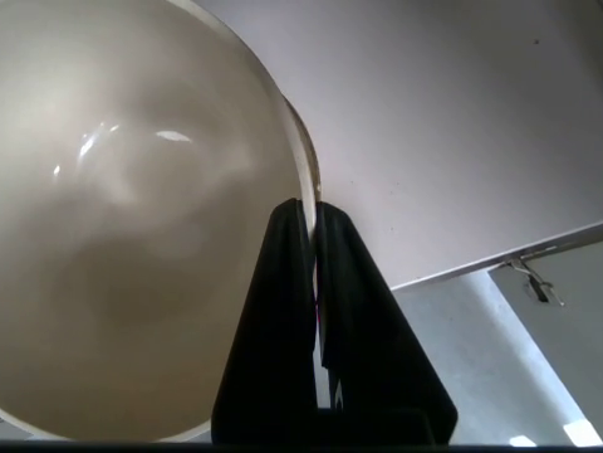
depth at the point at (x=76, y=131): 19 centimeters.
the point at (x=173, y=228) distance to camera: 20 centimeters.
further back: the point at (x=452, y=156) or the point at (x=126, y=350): The point at (x=452, y=156).
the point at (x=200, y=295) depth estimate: 19 centimeters.
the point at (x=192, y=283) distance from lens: 19 centimeters.
